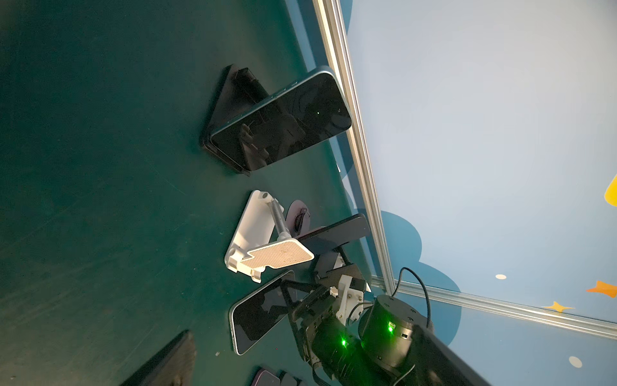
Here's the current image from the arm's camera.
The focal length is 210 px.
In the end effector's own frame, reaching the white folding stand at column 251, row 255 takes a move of 0.061 metres to the left, 0.074 metres down and 0.152 metres forward.
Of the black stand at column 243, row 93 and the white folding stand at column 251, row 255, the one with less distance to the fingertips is the white folding stand.
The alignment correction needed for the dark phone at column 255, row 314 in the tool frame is 0.072 metres to the left and 0.193 metres down.
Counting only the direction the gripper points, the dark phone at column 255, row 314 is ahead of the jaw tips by 0.172 metres.
